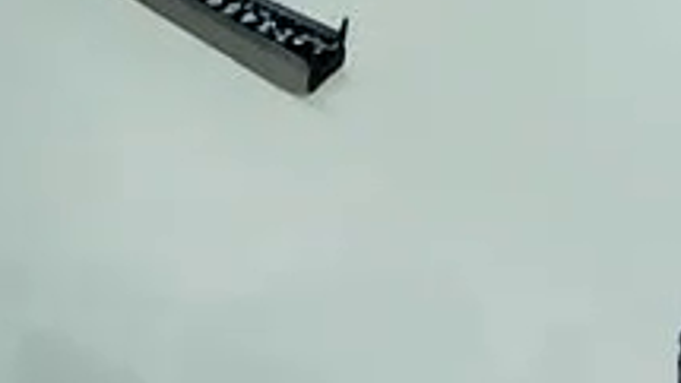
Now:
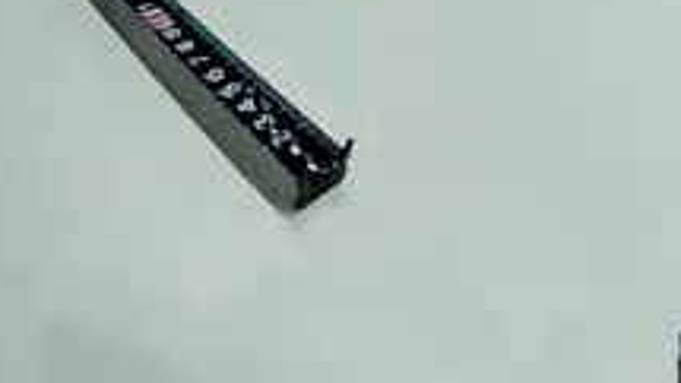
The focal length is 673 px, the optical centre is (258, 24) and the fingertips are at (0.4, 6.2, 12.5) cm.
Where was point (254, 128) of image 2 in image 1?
[260, 32]
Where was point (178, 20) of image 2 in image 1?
out of view
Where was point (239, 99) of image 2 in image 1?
[240, 14]
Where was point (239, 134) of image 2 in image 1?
[244, 41]
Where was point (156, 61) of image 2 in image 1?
[157, 1]
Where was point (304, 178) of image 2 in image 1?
[313, 60]
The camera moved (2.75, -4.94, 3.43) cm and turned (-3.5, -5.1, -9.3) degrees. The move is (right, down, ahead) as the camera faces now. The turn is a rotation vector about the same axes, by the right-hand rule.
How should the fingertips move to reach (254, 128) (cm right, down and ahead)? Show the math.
In image 1: (260, 32)
Lens distortion: small
With the camera's turn undone = (260, 32) rotated by (3.5, 5.1, 9.3) degrees = (322, -4)
Shift in y = -4 - 128 = -132 px
Pixels from centre = -4 - 24 = -28 px
Depth = (focal length × move down - pixels from centre × move ahead) / shift = (673 × (-4.94) - (-28) × 3.43) / (-132) = (-3324.62 - (-96.04)) / (-132) = -3228.58 / (-132) = 24.5 cm
Right of the camera = (x - centre x) × depth / focal length = (254 - 258) × 24.5 / 673 = -0.1 cm
Down from the camera = (y - centre y) × depth / focal length = (128 - 24) × 24.5 / 673 = 3.8 cm
Offset = (right, down, depth) - fingertips = (-0.1, 3.8, 24.5) - (0.4, 6.2, 12.5) = (-0.5, -2.4, 12.0) cm
Would closing now pinch that exact spot? no
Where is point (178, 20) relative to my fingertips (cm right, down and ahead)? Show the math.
In image 1: out of view, so can't triangulate
Depth by eye ≈ 28.4 cm
Right of the camera = (x - centre x) × depth / focal length = (178 - 258) × 28.4 / 673 = -3.4 cm
Down from the camera = (y - centre y) × depth / focal length = (20 - 24) × 28.4 / 673 = -0.2 cm
Offset = (right, down, depth) - fingertips = (-3.4, -0.2, 28.4) - (0.4, 6.2, 12.5) = (-3.8, -6.4, 15.9) cm
Would closing now pinch that exact spot? no
